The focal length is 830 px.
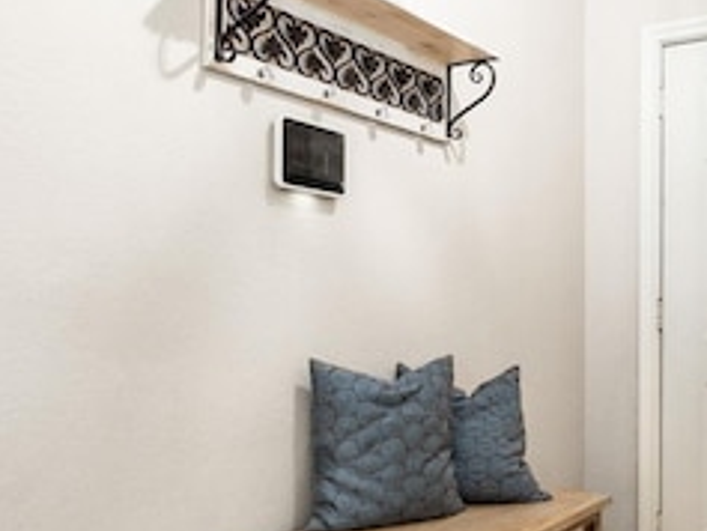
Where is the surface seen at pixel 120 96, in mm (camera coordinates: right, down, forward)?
(-418, -302, 1630)

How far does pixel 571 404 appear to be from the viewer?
3134 millimetres

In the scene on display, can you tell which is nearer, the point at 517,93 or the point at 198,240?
the point at 198,240

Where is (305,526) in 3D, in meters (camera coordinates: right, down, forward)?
(-0.11, 0.61, 1.91)

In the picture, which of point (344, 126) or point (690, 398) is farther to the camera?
point (690, 398)

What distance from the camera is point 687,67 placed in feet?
10.2

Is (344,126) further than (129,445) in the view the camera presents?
Yes

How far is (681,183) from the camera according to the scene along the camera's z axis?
3077mm

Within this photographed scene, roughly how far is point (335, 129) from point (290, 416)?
707mm

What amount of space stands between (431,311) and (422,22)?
79 cm

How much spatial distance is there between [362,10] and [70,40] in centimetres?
78

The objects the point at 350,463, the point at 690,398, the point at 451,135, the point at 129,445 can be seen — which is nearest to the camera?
the point at 129,445

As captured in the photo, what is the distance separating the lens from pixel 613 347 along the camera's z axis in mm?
3179

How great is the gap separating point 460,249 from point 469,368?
376 millimetres

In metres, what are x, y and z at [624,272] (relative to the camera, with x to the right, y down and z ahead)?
(1.07, 0.03, 3.19)

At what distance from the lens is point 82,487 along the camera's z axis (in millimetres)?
1495

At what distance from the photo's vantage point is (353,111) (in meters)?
2.15

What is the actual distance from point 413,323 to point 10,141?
120cm

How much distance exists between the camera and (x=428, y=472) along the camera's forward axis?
1916 mm

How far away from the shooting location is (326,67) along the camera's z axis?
2077 millimetres

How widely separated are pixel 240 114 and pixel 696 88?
1.98m

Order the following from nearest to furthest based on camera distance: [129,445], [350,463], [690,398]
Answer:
[129,445] < [350,463] < [690,398]

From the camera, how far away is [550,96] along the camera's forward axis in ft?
10.2
